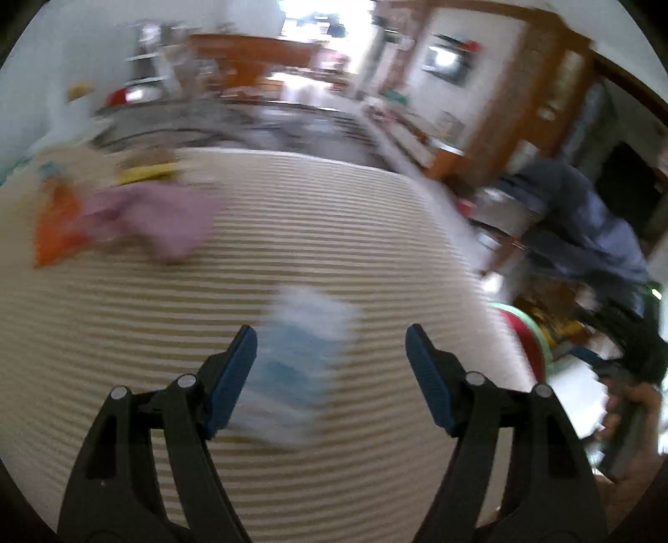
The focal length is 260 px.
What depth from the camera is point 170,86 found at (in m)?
0.715

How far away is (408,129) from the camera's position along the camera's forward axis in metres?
2.642

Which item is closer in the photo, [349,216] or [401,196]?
[349,216]

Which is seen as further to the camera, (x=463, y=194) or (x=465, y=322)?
(x=463, y=194)

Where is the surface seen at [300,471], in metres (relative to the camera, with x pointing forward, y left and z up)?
(0.129, 0.021, -0.140)

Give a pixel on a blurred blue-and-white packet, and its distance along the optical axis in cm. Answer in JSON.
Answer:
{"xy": [301, 368], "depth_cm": 14.5}

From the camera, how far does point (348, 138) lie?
1.707 ft

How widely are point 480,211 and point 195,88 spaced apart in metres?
0.953

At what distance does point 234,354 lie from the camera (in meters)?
0.087

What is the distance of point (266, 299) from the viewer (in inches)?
8.38

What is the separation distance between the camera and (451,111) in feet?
7.800

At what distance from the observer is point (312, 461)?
0.136 metres

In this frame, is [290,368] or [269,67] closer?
[290,368]

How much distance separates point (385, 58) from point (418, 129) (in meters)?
2.192

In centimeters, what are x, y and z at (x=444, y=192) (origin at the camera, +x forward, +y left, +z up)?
(236.9, -114.3, 70.8)

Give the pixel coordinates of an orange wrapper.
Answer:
[54,234]

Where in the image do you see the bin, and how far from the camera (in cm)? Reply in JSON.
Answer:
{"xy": [530, 330], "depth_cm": 40.7}

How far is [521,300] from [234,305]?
0.722 meters

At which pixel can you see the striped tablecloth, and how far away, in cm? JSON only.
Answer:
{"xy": [292, 234], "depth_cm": 27.2}

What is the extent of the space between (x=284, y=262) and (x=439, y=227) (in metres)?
0.254

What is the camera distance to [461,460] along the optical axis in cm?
4.1
